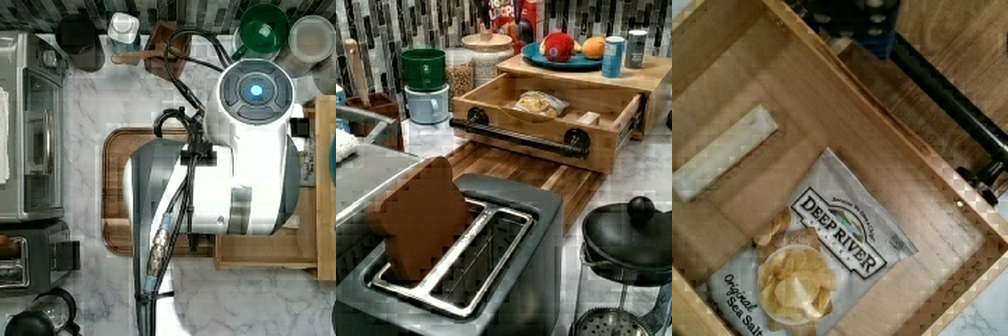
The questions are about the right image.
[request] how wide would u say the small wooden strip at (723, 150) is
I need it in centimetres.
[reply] 3.1 centimeters
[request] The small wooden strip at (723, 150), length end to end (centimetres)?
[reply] 11.5 centimeters
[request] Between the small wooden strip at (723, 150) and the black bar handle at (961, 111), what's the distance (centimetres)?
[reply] 22.4 centimeters
